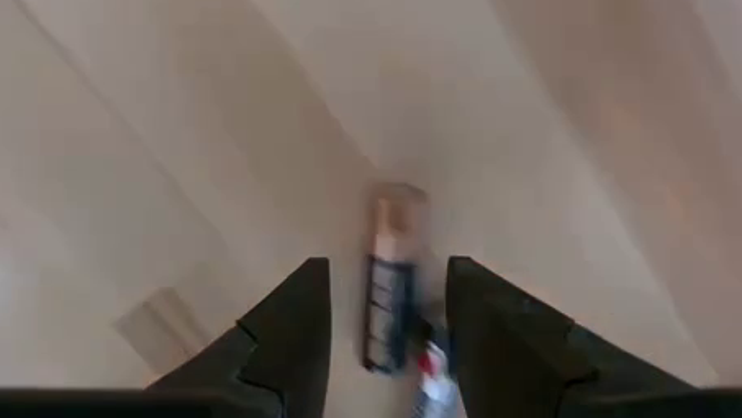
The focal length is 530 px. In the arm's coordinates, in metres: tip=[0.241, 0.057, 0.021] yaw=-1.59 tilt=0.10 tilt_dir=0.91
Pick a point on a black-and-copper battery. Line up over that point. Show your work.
Black-and-copper battery: pixel (400, 202)
Spot straight below the gripper: (384, 245)
Offset right in the image ≈ 0.004 m
Offset up in the image ≈ 0.009 m
Image right, in the arm's axes = (cos(yaw), sin(yaw)) = (cos(-1.59), sin(-1.59)) = (-0.019, -1.000)
Image up, in the arm's axes = (-sin(yaw), cos(yaw)) = (1.000, -0.019)
Move = offset right * image right + offset up * image up = 0.004 * (-0.019, -1.000) + 0.009 * (1.000, -0.019) = (0.009, -0.004) m
New position = tip + move = (0.241, 0.057) + (0.009, -0.004) = (0.250, 0.053) m
Length of the move = sqrt(0.009^2 + (-0.004)^2) = 0.010 m
Lined up before the move (within 0.02 m)? 0.010 < 0.02, so yes
